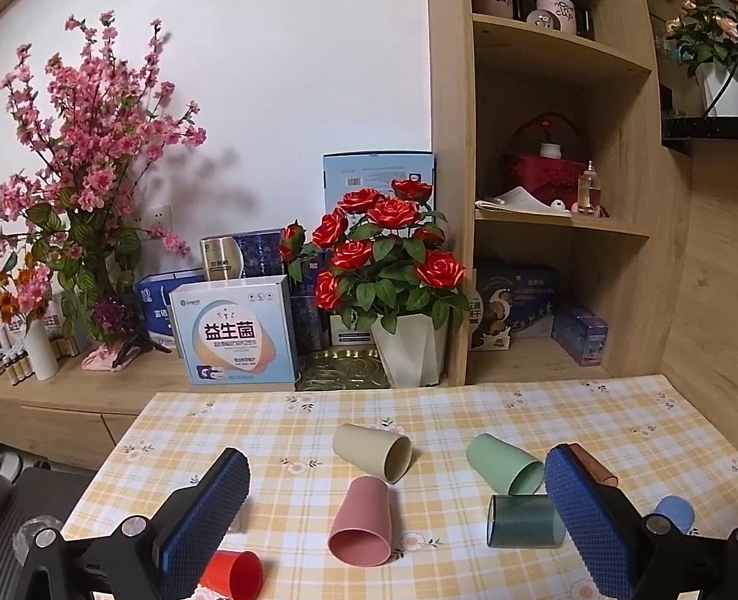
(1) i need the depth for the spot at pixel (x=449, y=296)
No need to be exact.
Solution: about 63 cm
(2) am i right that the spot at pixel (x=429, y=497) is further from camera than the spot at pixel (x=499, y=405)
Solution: no
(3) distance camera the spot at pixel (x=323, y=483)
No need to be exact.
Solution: about 48 cm
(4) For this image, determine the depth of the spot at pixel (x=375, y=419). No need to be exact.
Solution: about 63 cm
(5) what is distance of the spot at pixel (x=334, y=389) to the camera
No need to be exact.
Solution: about 77 cm
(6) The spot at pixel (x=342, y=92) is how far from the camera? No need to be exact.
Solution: about 87 cm
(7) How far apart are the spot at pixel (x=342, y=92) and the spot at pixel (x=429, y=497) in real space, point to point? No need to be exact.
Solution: about 94 cm
